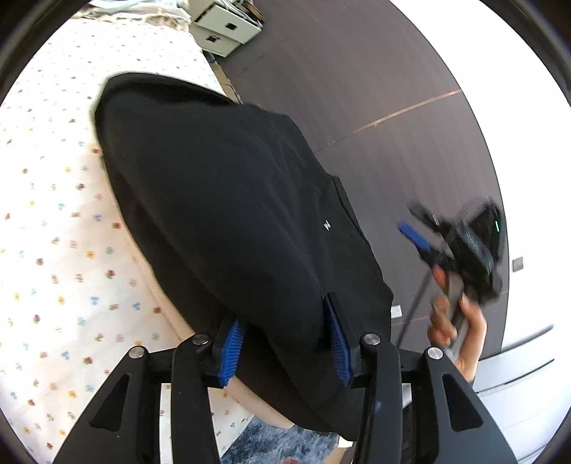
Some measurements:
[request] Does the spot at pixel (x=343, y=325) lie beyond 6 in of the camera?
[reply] no
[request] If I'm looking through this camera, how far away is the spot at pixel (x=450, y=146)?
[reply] 71.4 cm
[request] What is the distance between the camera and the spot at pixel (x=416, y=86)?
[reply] 67.1 cm
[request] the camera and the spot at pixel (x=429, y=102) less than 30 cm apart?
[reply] no
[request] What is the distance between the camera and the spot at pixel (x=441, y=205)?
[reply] 83.6 cm
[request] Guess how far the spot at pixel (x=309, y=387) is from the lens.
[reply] 10.7 cm
